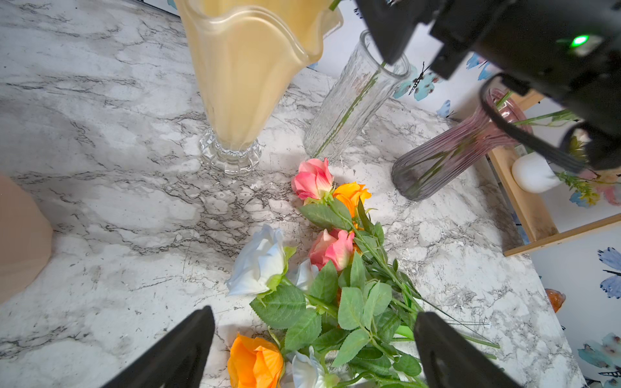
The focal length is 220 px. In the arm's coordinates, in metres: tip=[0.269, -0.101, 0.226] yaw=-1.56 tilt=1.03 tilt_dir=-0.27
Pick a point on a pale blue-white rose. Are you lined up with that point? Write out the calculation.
Pale blue-white rose: at (259, 262)
Where the gripper would land, going straight down: (240, 322)
Error right in the image ≈ -0.005 m (as if seen from straight overhead; perspective puts the point's pixel right of the landing spot)
Error up in the image ≈ 0.046 m
Image right, in the arm's axes = (cos(yaw), sin(yaw)) = (cos(-1.56), sin(-1.56)) = (0.011, -1.000)
Image up, in the arm's axes = (-sin(yaw), cos(yaw)) = (1.000, 0.011)
Move = error right × image right + error up × image up = -0.005 × (0.011, -1.000) + 0.046 × (1.000, 0.011) = (0.046, 0.006) m
New position = tip + move = (0.269, -0.101) + (0.046, 0.006) = (0.315, -0.095) m
Distance to move = √(0.046² + 0.006²) = 0.046 m
Lined up (within 0.02 m)? 0.046 ≥ 0.02, so no
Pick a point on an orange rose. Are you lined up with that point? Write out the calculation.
Orange rose: at (255, 364)
Where the gripper would land, going straight down: (240, 322)
Error right in the image ≈ 0.013 m
Error up in the image ≈ -0.035 m
Image right, in the arm's axes = (cos(yaw), sin(yaw)) = (cos(-1.56), sin(-1.56)) = (0.011, -1.000)
Image up, in the arm's axes = (-sin(yaw), cos(yaw)) = (1.000, 0.011)
Move = error right × image right + error up × image up = 0.013 × (0.011, -1.000) + (-0.035) × (1.000, 0.011) = (-0.035, -0.013) m
New position = tip + move = (0.269, -0.101) + (-0.035, -0.013) = (0.234, -0.114) m
Distance to move = √((-0.035)² + (-0.013)²) = 0.037 m
Lined up (within 0.02 m)? 0.037 ≥ 0.02, so no
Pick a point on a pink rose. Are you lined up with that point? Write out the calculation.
Pink rose: at (333, 245)
Where the gripper would land, going straight down: (240, 322)
Error right in the image ≈ 0.088 m
Error up in the image ≈ 0.078 m
Image right, in the arm's axes = (cos(yaw), sin(yaw)) = (cos(-1.56), sin(-1.56)) = (0.011, -1.000)
Image up, in the arm's axes = (-sin(yaw), cos(yaw)) = (1.000, 0.011)
Move = error right × image right + error up × image up = 0.088 × (0.011, -1.000) + 0.078 × (1.000, 0.011) = (0.079, -0.087) m
New position = tip + move = (0.269, -0.101) + (0.079, -0.087) = (0.348, -0.188) m
Distance to move = √(0.079² + (-0.087)²) = 0.118 m
Lined up (within 0.02 m)? 0.118 ≥ 0.02, so no
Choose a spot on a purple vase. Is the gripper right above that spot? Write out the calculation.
Purple vase: at (425, 168)
Where the gripper would land, going straight down: (240, 322)
Error right in the image ≈ 0.288 m
Error up in the image ≈ 0.236 m
Image right, in the arm's axes = (cos(yaw), sin(yaw)) = (cos(-1.56), sin(-1.56)) = (0.011, -1.000)
Image up, in the arm's axes = (-sin(yaw), cos(yaw)) = (1.000, 0.011)
Move = error right × image right + error up × image up = 0.288 × (0.011, -1.000) + 0.236 × (1.000, 0.011) = (0.239, -0.285) m
New position = tip + move = (0.269, -0.101) + (0.239, -0.285) = (0.508, -0.386) m
Distance to move = √(0.239² + (-0.285)²) = 0.372 m
Lined up (within 0.02 m)? 0.372 ≥ 0.02, so no
